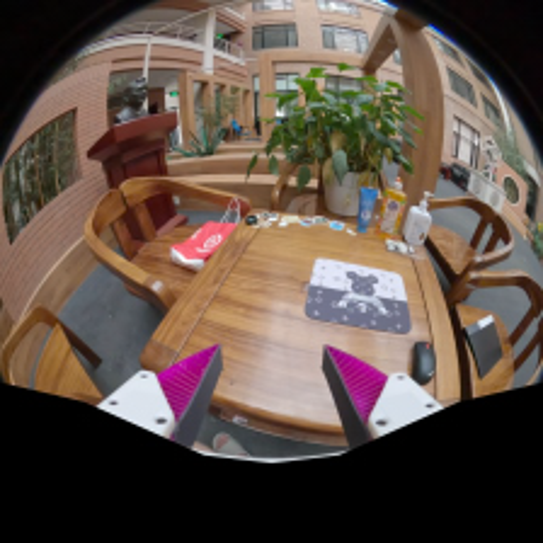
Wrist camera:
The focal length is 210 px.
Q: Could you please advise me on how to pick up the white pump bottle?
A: Grip its body, keeping it upright.
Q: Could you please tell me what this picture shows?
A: It shows a wooden table with a patterned mat, a computer mouse, some bottles and a potted plant, seen from behind a two-fingered gripper.
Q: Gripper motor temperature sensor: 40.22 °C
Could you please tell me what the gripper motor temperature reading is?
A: The gripper motor temperature reading is 40.22 °C.
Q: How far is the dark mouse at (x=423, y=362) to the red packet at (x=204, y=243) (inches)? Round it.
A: ~35 inches
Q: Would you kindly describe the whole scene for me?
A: A wooden table surrounded by wooden chairs stands in a courtyard-like space with brick walls and tall buildings around it. On the table are a patterned mat, a dark mouse, several bottles, a leafy potted plant and some small items along the far edge, while a red and white bag rests on a chair to the left. Two gripper fingers with magenta pads reach in from the bottom of the view.
